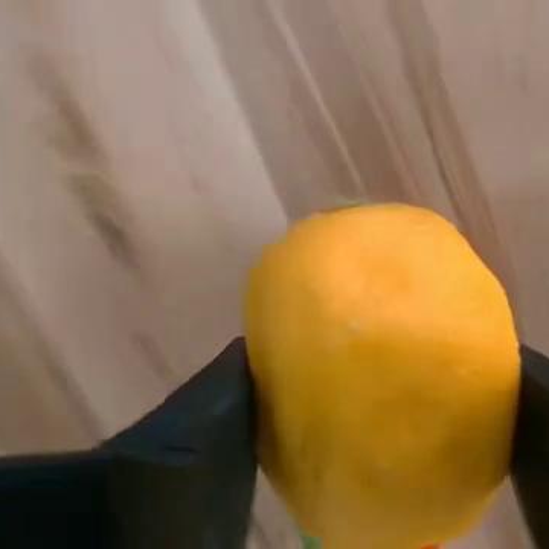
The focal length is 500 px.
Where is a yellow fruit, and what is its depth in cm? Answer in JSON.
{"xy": [382, 330], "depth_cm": 8.2}
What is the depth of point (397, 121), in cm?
13.7
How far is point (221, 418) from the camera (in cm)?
7.0
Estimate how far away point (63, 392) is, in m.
0.170
